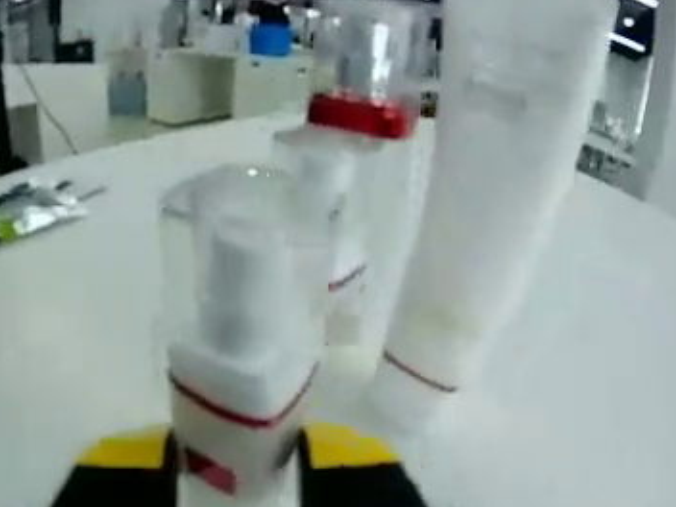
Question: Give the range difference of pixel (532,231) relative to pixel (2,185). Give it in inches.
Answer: About -7.8 in.

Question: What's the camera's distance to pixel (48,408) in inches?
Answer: About 5.5 in.

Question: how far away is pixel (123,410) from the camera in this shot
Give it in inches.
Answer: About 6.1 in.

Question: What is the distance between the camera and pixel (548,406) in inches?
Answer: About 8.1 in.

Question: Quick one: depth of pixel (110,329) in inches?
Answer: About 7.7 in.

